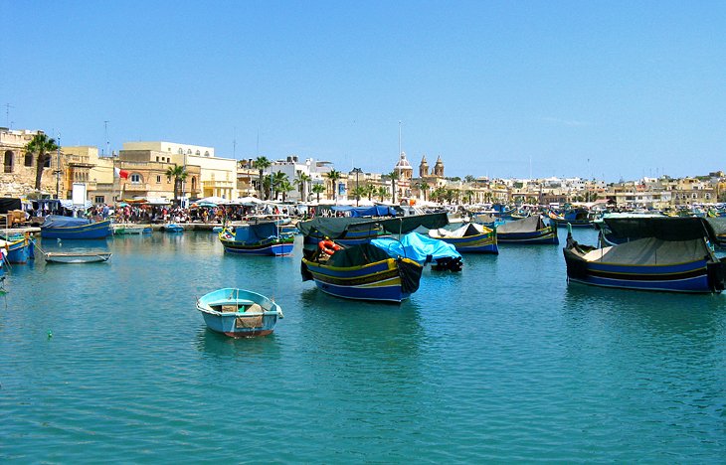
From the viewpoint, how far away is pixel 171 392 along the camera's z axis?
58.7ft

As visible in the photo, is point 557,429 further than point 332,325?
No

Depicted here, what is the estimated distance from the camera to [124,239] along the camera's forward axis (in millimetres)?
70938

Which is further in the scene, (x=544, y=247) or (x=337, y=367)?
(x=544, y=247)

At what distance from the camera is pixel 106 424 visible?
15.6 meters

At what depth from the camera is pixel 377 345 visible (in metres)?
23.5

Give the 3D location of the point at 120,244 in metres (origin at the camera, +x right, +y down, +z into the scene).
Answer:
(-21.83, 1.12, 64.75)

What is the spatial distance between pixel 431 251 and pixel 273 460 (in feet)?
108

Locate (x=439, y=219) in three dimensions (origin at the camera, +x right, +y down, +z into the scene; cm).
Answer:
(392, -69, 3697)

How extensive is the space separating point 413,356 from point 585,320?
9.60m

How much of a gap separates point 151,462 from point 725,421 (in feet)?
40.4

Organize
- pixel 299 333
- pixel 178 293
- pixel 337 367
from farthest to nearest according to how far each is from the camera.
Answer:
pixel 178 293, pixel 299 333, pixel 337 367

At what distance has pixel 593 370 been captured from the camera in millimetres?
20516

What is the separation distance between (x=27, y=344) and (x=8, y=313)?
640 centimetres

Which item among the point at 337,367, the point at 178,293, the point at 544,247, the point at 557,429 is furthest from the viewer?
the point at 544,247

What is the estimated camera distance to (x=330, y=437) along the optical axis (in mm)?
15094

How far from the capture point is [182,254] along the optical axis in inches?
2255

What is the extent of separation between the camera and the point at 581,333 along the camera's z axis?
25.8 metres

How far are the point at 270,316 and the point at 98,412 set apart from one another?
324 inches

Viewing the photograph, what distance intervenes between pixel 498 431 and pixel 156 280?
28850 mm

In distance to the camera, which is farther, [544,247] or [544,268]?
[544,247]

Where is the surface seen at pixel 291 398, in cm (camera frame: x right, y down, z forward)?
(-174, 408, 1759)

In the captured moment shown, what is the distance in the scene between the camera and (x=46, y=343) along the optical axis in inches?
915
